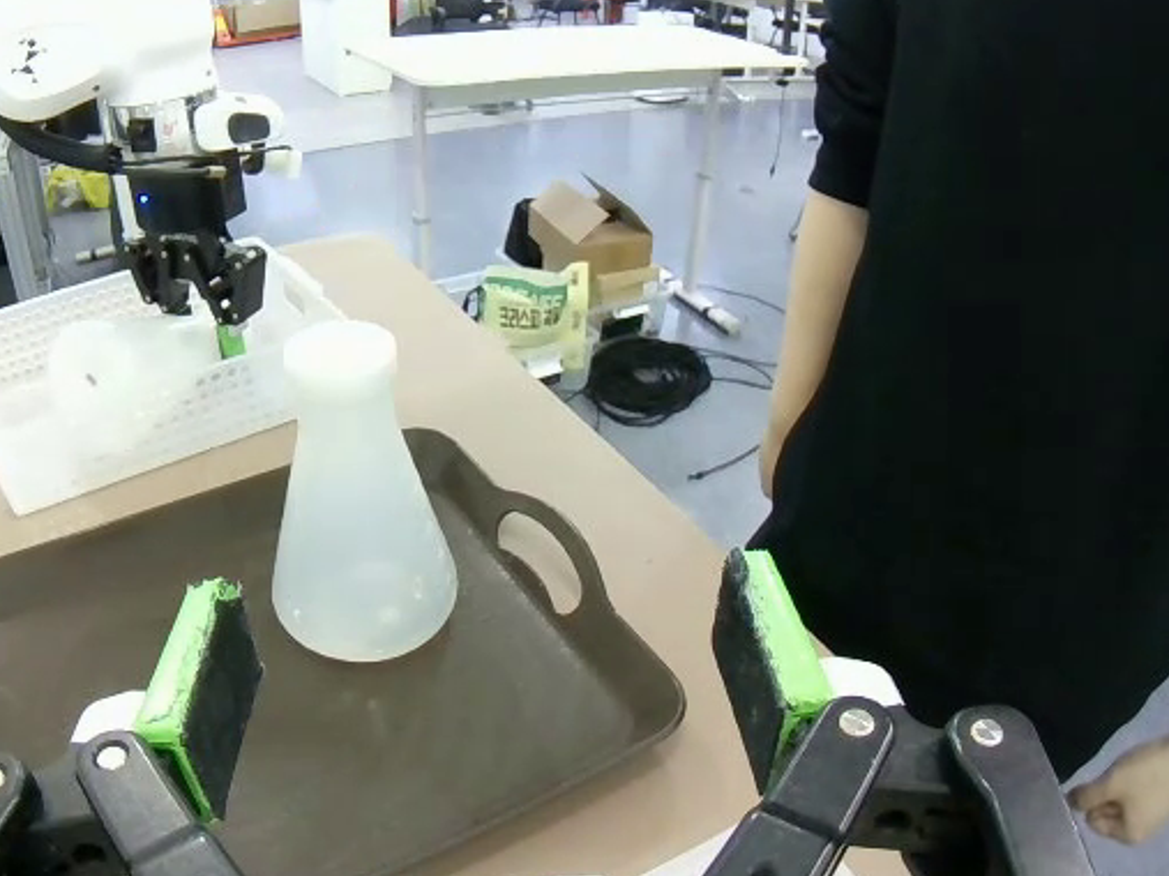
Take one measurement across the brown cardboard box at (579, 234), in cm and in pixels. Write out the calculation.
Actual size ≈ 26.8 cm
Edge pixels: (542, 251), (632, 210)
Size in the image = sqrt((632 - 542)^2 + (251 - 210)^2) = 99 px
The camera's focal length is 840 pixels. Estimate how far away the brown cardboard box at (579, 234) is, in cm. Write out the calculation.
Depth = focal length * actual size / size in the image = 840 * 26.8 / 99 = 227.4 cm
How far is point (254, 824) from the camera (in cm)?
34.6
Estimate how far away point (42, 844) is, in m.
0.082
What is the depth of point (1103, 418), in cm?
32.7
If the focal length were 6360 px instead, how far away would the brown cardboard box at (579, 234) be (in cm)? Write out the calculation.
Depth = focal length * actual size / size in the image = 6360 * 26.8 / 99 = 1721.7 cm
